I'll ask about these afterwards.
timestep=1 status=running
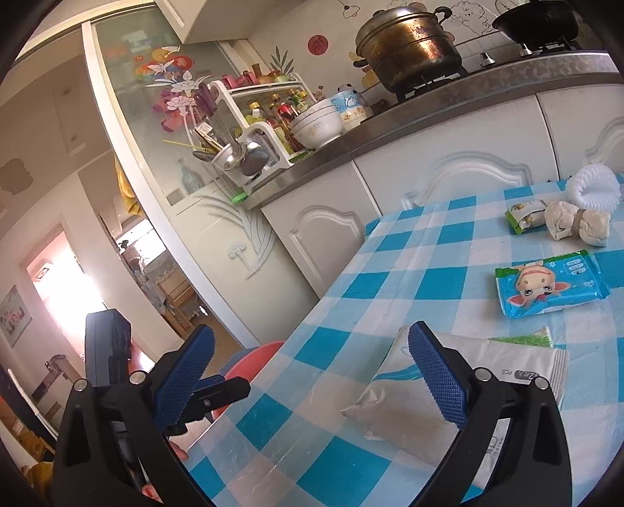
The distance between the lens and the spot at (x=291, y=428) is 0.18 metres.
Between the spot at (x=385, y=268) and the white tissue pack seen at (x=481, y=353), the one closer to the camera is the white tissue pack seen at (x=481, y=353).
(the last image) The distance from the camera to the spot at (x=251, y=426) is 0.20 metres.
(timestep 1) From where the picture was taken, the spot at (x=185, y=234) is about 0.70 metres away.
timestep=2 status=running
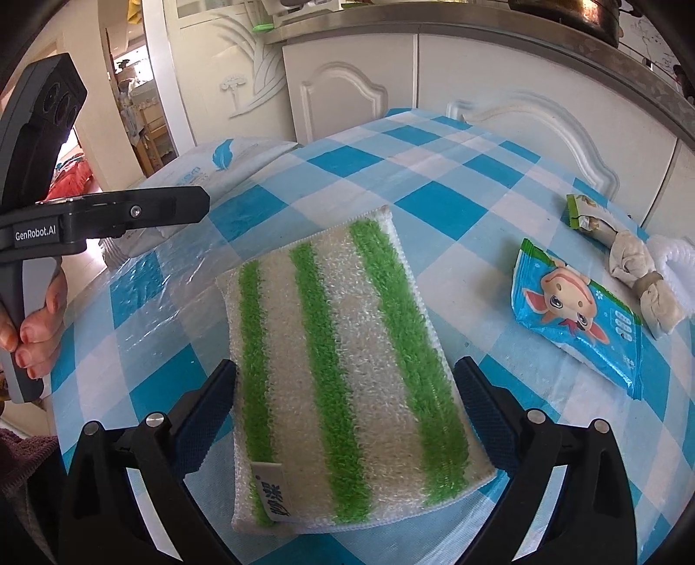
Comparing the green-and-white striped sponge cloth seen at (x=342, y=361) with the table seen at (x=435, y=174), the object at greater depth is the table.
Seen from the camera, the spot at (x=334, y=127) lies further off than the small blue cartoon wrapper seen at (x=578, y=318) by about 0.44 metres.
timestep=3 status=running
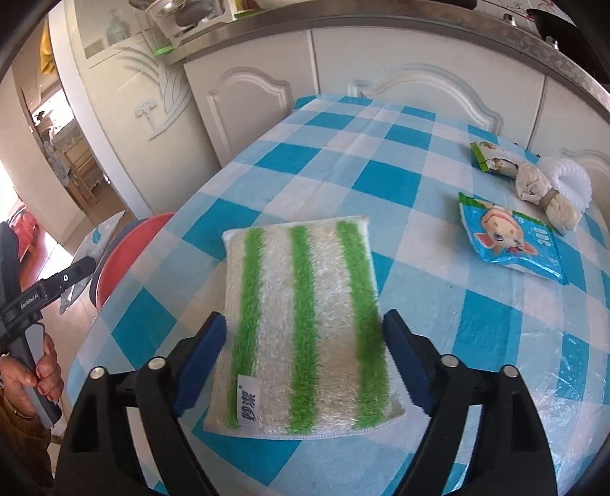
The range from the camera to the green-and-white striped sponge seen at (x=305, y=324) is 0.12 metres.
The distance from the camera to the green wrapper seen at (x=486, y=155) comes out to 0.20 metres.
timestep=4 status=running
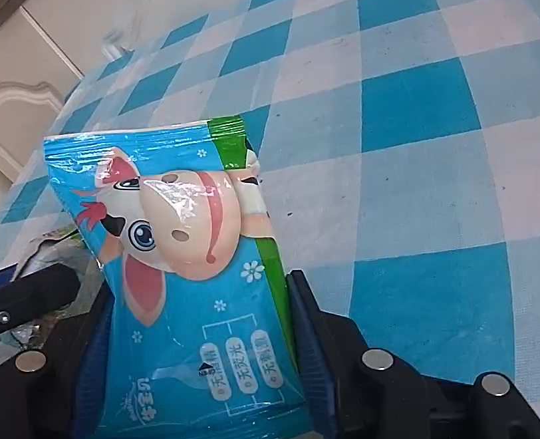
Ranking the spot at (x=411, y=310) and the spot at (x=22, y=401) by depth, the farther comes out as the spot at (x=411, y=310).
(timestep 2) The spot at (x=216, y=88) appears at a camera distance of 0.50 metres.
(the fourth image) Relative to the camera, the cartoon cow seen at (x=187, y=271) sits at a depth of 0.11 metres.
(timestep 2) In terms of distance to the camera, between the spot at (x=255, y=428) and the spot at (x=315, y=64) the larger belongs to the spot at (x=315, y=64).
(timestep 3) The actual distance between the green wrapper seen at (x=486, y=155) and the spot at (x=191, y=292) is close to 0.33 metres.
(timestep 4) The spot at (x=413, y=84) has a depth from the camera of 0.19 metres.
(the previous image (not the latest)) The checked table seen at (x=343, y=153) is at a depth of 0.24 metres.
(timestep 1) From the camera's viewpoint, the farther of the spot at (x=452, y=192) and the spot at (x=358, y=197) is the spot at (x=358, y=197).
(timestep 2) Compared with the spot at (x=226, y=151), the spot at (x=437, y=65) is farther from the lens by 0.13 metres.
